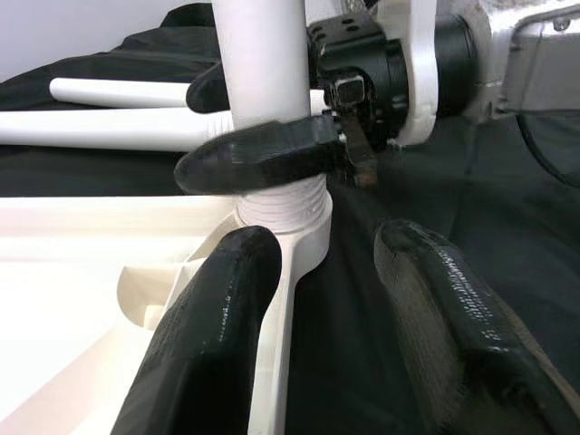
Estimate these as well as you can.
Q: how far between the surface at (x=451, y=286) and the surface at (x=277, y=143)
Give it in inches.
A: roughly 3.6 inches
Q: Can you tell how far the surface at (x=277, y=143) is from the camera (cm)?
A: roughly 13.9 centimetres
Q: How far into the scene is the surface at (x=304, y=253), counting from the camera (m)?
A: roughly 0.188 metres
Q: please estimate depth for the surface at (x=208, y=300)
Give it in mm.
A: roughly 64 millimetres
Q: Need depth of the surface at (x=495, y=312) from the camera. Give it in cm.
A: roughly 6.0 centimetres
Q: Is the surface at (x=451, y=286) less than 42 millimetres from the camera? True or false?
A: false
